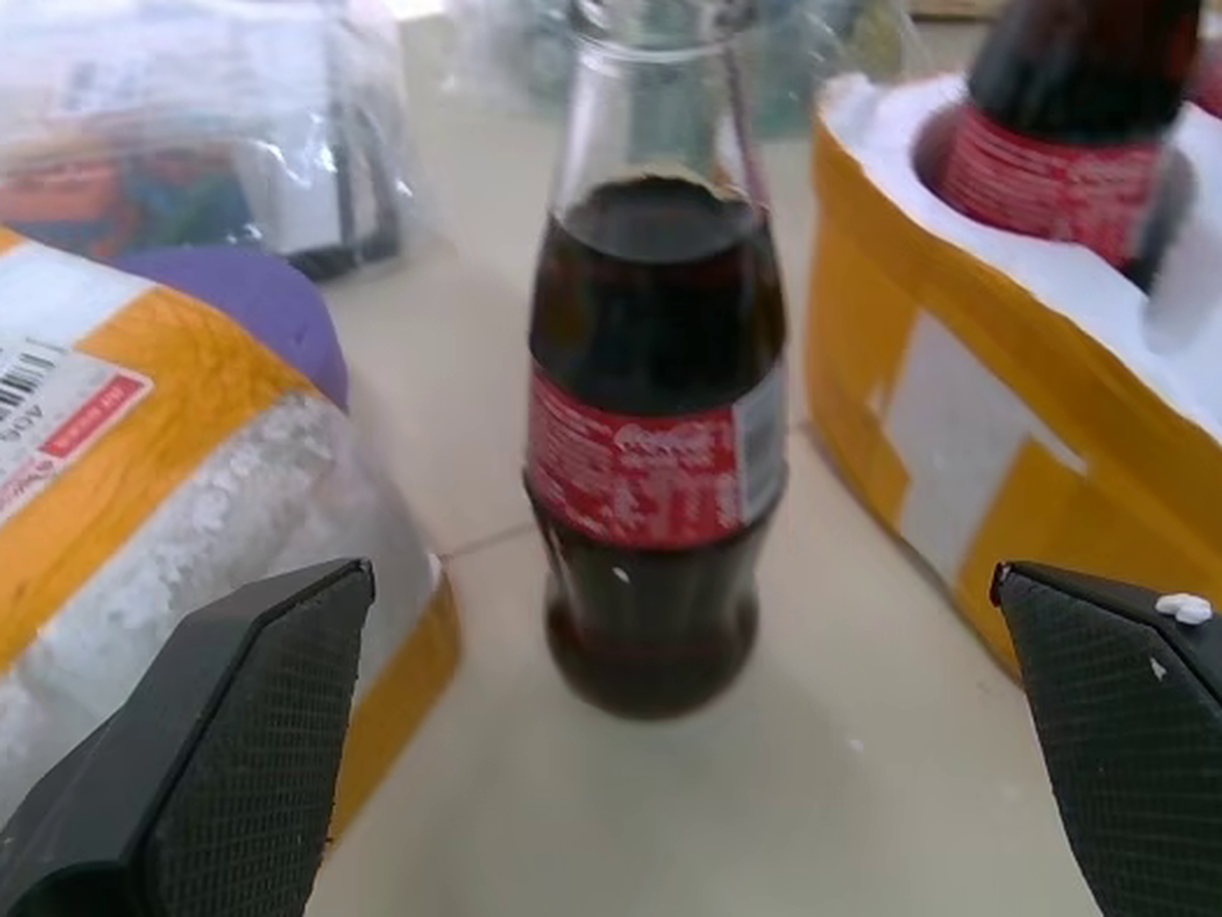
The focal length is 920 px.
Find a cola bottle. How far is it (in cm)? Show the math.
Pixel: (657, 317)
Endpoints: (531, 337), (783, 337)
Size in the image = 783 − 531 = 252 px
Actual size ≈ 4.5 cm
Depth = focal length × actual size / size in the image = 920 × 4.5 / 252 = 16.4 cm
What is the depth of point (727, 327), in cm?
15.6
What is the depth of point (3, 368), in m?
0.181
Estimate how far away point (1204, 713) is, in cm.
6.8
